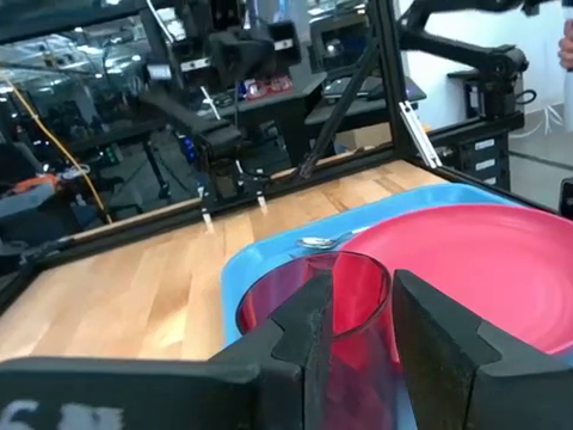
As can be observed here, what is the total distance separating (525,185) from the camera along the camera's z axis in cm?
272.2

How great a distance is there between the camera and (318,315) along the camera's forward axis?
76mm

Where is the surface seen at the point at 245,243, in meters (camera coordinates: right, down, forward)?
(-0.063, 0.045, 0.626)

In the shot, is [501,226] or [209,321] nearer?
[501,226]

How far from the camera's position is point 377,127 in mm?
1061

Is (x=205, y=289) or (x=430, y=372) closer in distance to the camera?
(x=430, y=372)

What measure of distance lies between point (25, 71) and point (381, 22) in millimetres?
3829

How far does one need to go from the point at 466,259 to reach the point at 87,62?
3.98 m

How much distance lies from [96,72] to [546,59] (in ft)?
12.93

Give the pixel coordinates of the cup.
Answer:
(363, 380)

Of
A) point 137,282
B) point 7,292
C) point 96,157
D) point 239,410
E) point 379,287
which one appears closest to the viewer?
point 239,410

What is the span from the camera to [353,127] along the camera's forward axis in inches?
41.33

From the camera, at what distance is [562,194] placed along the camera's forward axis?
390 millimetres

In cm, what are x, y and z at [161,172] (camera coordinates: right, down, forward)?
(-115.6, -39.6, 376.4)

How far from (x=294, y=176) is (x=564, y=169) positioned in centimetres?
293.0

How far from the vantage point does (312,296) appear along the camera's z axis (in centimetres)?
8.5

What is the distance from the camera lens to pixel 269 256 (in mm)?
534

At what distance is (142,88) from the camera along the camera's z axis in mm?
773
